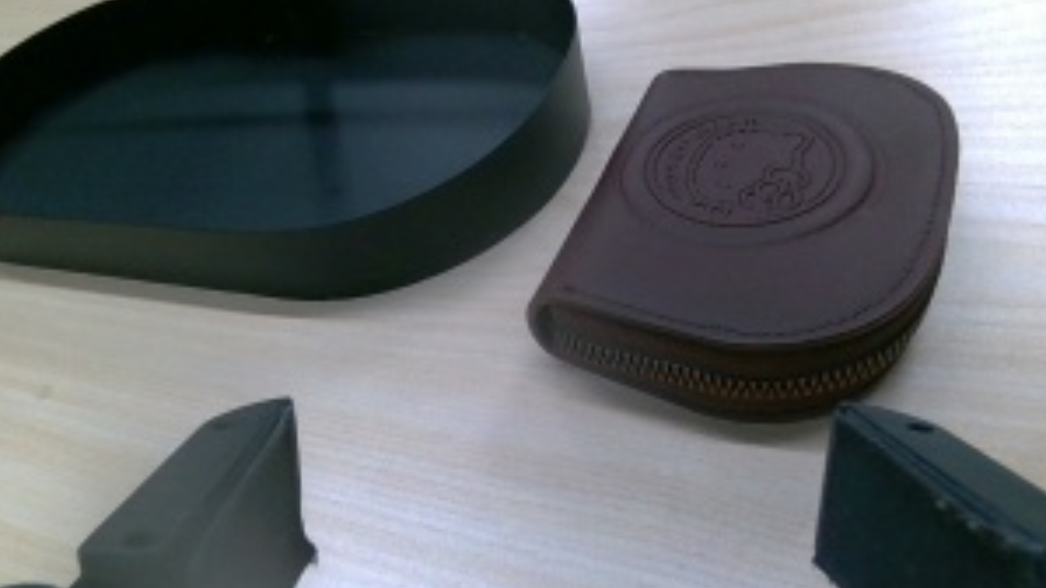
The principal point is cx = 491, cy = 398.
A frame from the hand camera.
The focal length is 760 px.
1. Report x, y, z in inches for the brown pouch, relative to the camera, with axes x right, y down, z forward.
2.4, -1.4, 6.9
